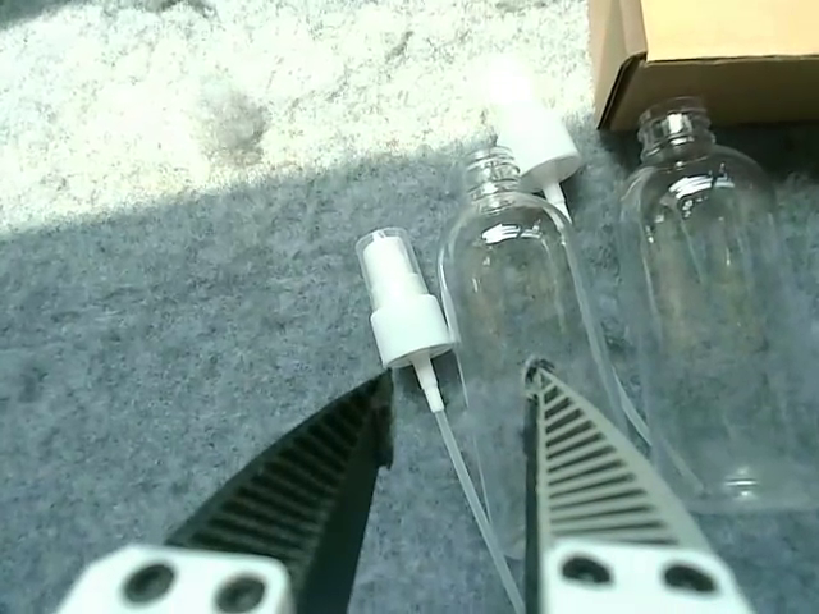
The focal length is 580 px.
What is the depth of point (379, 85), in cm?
20.4
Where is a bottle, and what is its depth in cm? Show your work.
Position in the image: (718, 326)
Opposite edges: (671, 101), (756, 508)
Size in pixels = √((756 − 671)² + (508 − 101)²) = 416 px
Real size ≈ 11.9 cm
Distance = focal length × real size / size in pixels = 580 × 11.9 / 416 = 16.6 cm
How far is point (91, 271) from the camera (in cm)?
20.7
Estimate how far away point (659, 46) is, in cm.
14.9
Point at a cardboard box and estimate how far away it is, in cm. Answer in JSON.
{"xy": [740, 54], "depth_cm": 14.6}
